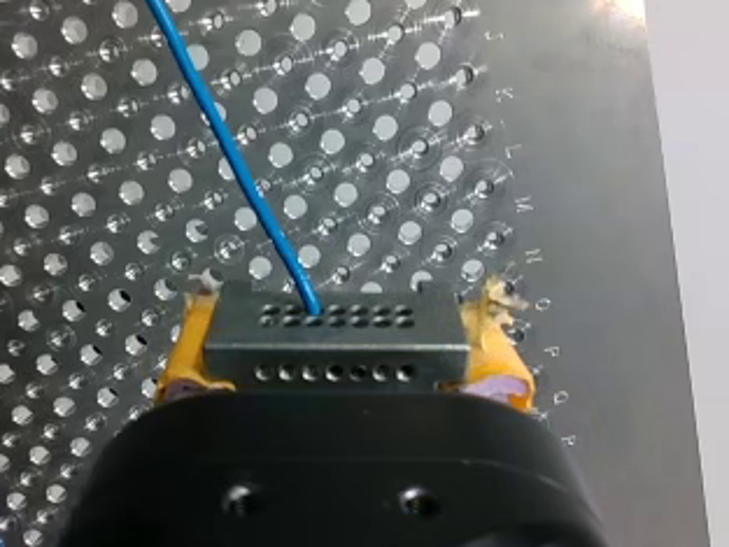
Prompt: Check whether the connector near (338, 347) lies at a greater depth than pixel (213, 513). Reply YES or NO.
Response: YES

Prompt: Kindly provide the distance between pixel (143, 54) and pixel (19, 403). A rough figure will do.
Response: About 16 cm, straight-line.

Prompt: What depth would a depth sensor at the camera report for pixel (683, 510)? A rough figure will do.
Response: Approximately 29 cm.

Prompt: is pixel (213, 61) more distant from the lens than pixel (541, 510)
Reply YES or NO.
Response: YES

